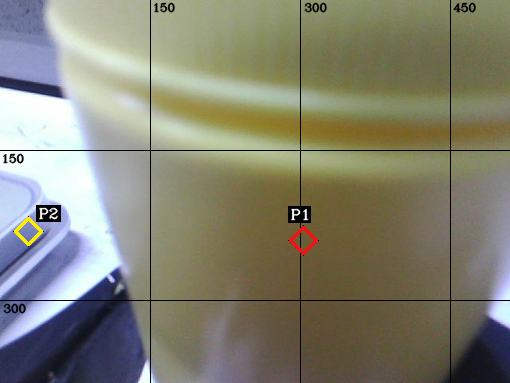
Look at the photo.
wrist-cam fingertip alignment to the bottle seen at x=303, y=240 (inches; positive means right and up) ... 0, 1
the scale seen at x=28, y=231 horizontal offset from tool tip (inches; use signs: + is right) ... -4
